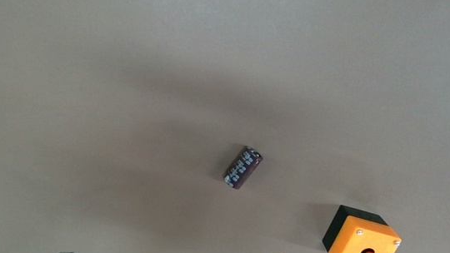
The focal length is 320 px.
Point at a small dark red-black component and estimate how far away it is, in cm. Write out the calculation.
Location: (242, 166)
Opposite edges: (228, 184), (255, 150)
Size in the image = √((255 - 228)² + (184 - 150)²) = 43 px
Real size ≈ 6.4 cm
Depth = focal length · real size / size in the image = 320 · 6.4 / 43 = 47.6 cm
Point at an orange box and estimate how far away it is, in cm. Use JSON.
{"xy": [363, 245], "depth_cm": 46.8}
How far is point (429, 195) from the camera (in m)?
0.503
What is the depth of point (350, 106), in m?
0.459
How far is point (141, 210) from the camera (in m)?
0.539
